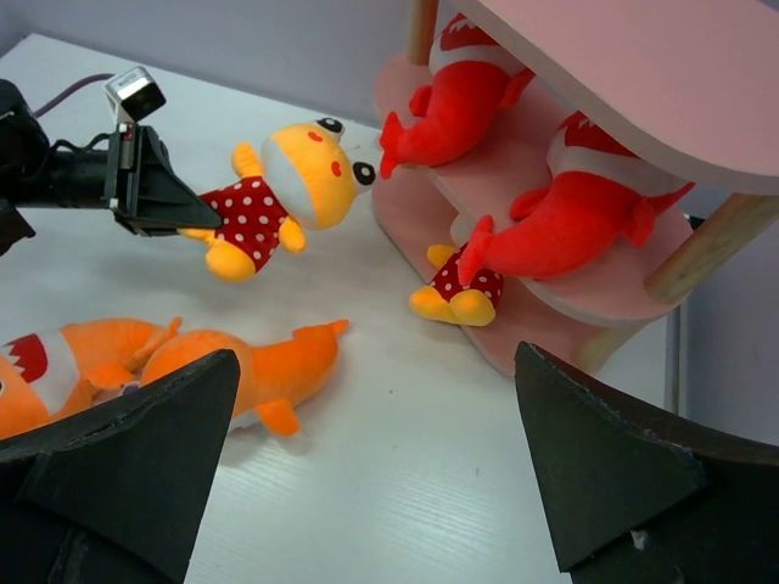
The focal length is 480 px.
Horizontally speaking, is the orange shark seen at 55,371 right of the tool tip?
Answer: nope
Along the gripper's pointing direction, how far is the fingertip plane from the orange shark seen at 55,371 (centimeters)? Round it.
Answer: 16 cm or so.
